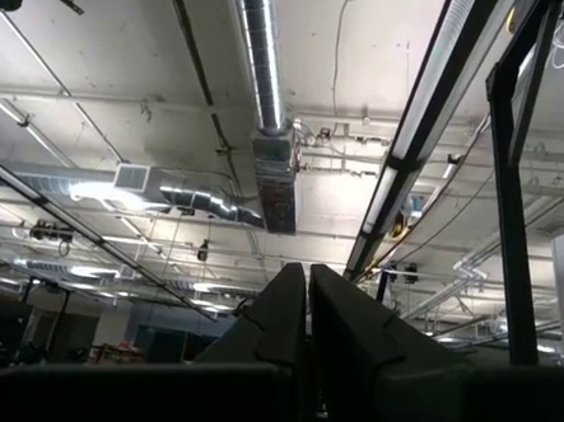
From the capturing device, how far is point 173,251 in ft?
17.159

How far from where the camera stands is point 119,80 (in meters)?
2.680

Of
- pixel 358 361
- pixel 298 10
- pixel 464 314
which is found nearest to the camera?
pixel 358 361

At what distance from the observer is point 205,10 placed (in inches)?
83.70

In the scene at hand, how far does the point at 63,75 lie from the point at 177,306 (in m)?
3.368

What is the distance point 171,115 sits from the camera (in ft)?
9.627

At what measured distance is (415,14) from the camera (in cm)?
197.5

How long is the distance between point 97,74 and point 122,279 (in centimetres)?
326.9

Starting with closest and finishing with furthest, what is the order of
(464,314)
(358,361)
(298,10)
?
1. (358,361)
2. (298,10)
3. (464,314)

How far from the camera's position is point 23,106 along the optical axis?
302.2 cm

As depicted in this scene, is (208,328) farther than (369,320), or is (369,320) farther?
(208,328)

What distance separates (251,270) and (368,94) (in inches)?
132.93

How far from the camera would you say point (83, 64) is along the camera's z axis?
256.7 centimetres

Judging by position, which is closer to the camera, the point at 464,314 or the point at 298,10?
the point at 298,10

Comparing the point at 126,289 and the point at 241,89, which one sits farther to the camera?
the point at 126,289

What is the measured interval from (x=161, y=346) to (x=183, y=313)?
513mm

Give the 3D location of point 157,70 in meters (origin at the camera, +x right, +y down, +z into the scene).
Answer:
(-0.785, -0.884, 2.557)

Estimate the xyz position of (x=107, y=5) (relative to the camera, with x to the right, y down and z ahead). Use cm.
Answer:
(-93.4, -110.0, 215.6)

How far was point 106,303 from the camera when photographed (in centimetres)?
512.4

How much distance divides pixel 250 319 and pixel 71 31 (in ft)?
9.116

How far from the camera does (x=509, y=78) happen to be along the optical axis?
892 millimetres

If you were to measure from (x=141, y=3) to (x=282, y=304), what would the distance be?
2.432 meters

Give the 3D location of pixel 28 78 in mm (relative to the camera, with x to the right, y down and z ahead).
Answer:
(-1722, -904, 2723)
